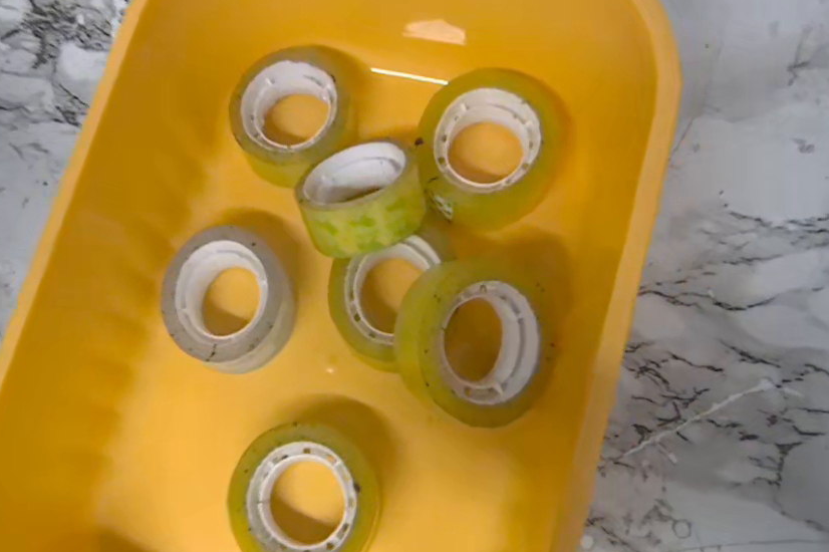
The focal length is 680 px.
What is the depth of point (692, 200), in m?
0.23
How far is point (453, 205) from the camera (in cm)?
23.0
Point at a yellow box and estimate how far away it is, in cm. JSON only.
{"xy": [109, 438], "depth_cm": 24.7}
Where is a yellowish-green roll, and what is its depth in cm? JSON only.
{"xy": [491, 95], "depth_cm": 23.2}
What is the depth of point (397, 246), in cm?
23.1
